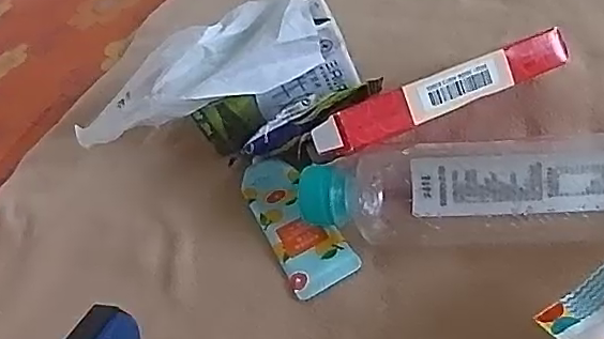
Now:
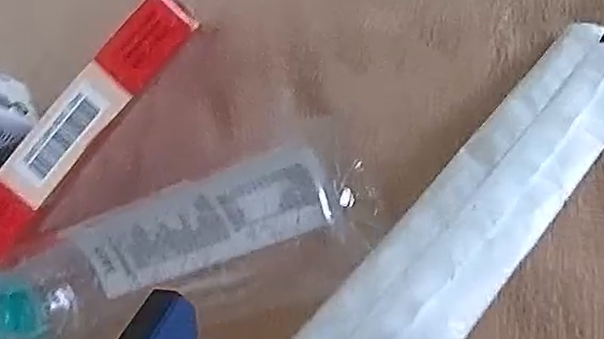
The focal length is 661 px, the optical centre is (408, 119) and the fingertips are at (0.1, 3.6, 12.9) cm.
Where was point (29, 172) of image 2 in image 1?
[426, 98]
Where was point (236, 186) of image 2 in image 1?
[564, 165]
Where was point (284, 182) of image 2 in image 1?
[596, 174]
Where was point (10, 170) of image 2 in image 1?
[412, 91]
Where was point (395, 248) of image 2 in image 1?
out of view
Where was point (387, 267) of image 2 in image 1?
out of view
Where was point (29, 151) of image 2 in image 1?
[432, 84]
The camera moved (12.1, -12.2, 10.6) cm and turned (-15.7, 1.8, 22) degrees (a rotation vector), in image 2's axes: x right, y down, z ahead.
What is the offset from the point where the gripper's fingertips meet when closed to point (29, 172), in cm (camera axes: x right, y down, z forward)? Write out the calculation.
Same point in image 1: (426, 98)
Lens distortion: too large to triangulate
Depth ≈ 22.1 cm
Right of the camera ≈ -14.4 cm
Down from the camera ≈ 2.0 cm
Offset = (right, down, depth) - fingertips = (-14.4, 2.0, 22.1) - (0.1, 3.6, 12.9) = (-14.5, -1.6, 9.2) cm
Between the fingers? no
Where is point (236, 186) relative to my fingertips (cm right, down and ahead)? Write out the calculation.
Same point in image 1: (564, 165)
Lens distortion: small
Without the rotation = (564, 165) rotated by (15.7, -1.8, -22) degrees = (518, -73)
Parallax in x = 518 - 236 = 282 px
Pixels from centre = 518 - 408 = 110 px
Depth = (focal length * move right - pixels from centre * move ahead) / parallax = (661 * 12.1 - 110 * 10.6) / 282 = (7998.1 - 1166) / 282 = 6832.1 / 282 = 24.2 cm
Right of the camera ≈ -6.5 cm
Down from the camera ≈ 2.5 cm
Offset = (right, down, depth) - fingertips = (-6.5, 2.5, 24.2) - (0.1, 3.6, 12.9) = (-6.6, -1.1, 11.3) cm
Between the fingers? no
